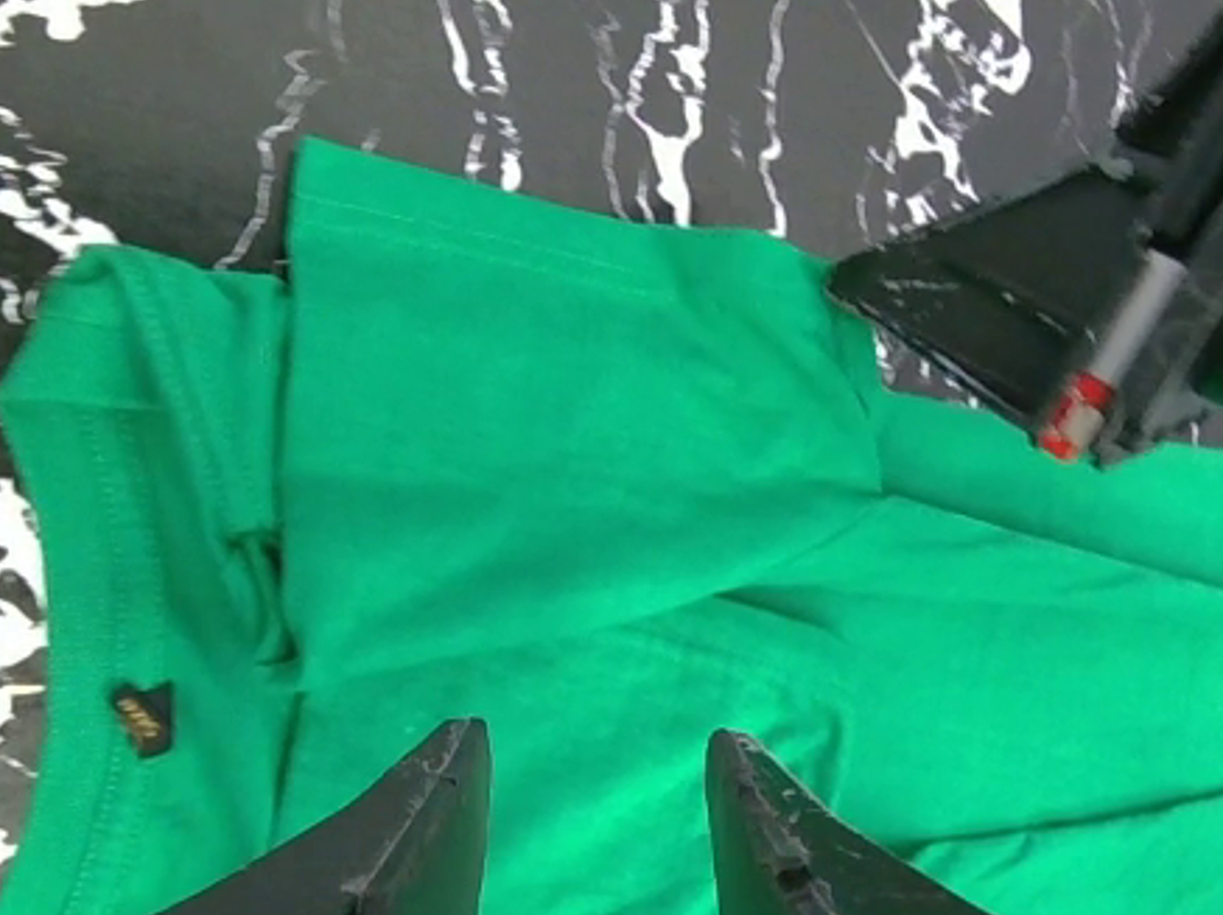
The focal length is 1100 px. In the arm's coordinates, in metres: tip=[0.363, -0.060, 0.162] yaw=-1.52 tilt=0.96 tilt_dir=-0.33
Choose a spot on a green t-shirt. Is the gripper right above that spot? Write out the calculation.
Green t-shirt: pixel (566, 477)
Where the gripper would land: (338, 692)
Offset right in the picture ≈ 0.063 m
Offset up in the picture ≈ 0.058 m
Picture right, in the arm's axes = (cos(yaw), sin(yaw)) = (cos(-1.52), sin(-1.52)) = (0.051, -0.999)
Picture up, in the arm's axes = (-sin(yaw), cos(yaw)) = (0.999, 0.051)
Move = offset right · picture right + offset up · picture up = 0.063 · (0.051, -0.999) + 0.058 · (0.999, 0.051) = (0.061, -0.060) m
Goal = tip + move = (0.363, -0.060) + (0.061, -0.060) = (0.424, -0.120) m
Length of the move = √(0.061² + (-0.060)²) = 0.086 m
Lined up (within 0.02 m)? 0.086 ≥ 0.02, so no
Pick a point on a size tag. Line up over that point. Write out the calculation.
Size tag: pixel (144, 709)
Where the gripper would land: (338, 692)
Offset right in the picture ≈ -0.045 m
Offset up in the picture ≈ -0.003 m
Picture right, in the arm's axes = (cos(yaw), sin(yaw)) = (cos(-1.52), sin(-1.52)) = (0.051, -0.999)
Picture up, in the arm's axes = (-sin(yaw), cos(yaw)) = (0.999, 0.051)
Move = offset right · picture right + offset up · picture up = -0.045 · (0.051, -0.999) + (-0.003) · (0.999, 0.051) = (-0.005, 0.045) m
Goal = tip + move = (0.363, -0.060) + (-0.005, 0.045) = (0.358, -0.015) m
Length of the move = √((-0.005)² + 0.045²) = 0.045 m
Already lined up (within 0.02 m)? 0.045 ≥ 0.02, so no
